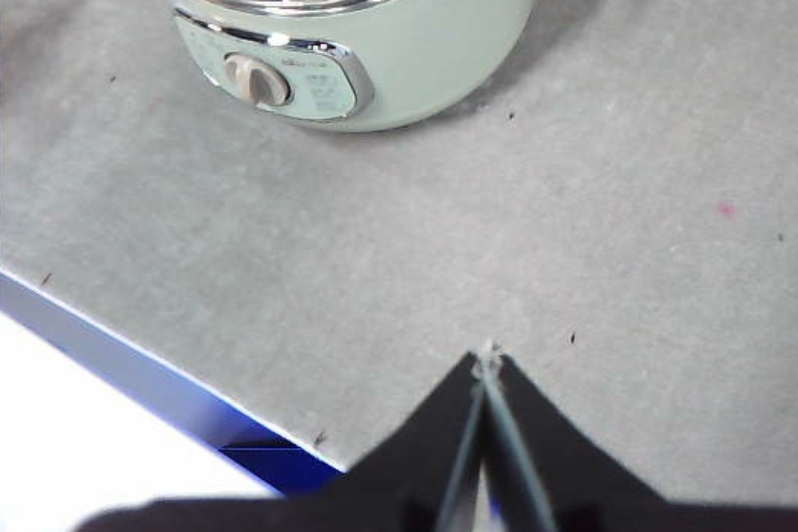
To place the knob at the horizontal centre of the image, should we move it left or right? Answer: right
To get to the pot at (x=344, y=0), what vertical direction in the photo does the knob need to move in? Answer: up
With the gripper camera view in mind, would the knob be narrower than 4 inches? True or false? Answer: true
